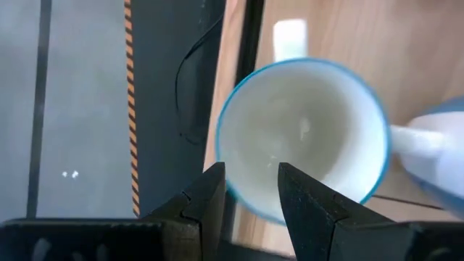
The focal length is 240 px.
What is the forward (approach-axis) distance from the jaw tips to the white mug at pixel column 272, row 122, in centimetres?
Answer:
2.8 cm ahead.
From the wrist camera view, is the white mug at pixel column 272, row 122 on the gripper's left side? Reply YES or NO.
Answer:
NO
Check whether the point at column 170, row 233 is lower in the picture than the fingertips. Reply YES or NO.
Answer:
YES.
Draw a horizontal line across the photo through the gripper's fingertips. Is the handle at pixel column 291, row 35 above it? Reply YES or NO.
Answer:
YES.
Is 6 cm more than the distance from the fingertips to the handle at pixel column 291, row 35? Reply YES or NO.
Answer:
NO
